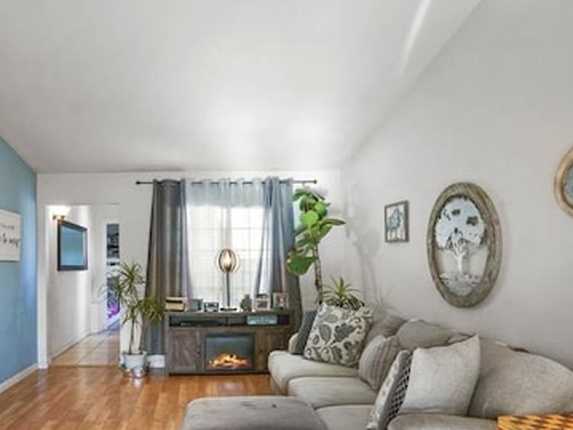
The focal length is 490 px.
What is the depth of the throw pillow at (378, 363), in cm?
319.1
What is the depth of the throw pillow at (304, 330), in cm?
418.4
